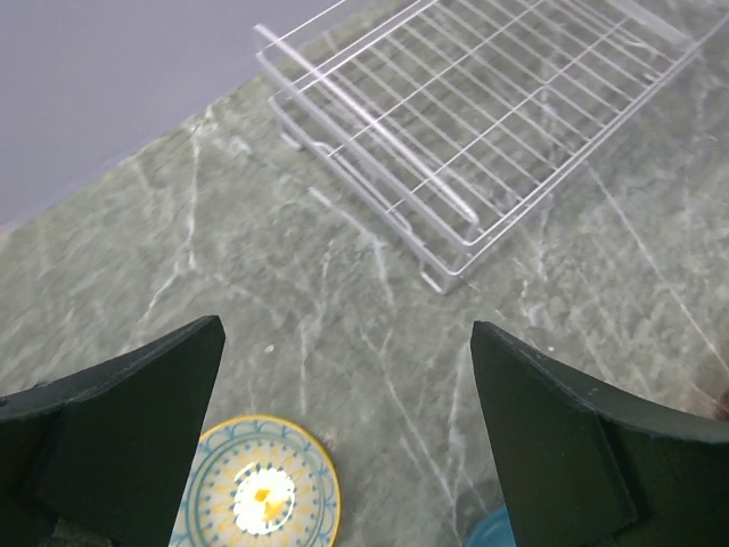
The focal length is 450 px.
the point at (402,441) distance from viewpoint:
376mm
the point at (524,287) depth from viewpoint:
429mm
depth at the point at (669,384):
395mm
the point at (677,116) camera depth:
511mm
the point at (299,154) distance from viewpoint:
487mm
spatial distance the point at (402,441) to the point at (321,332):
119mm
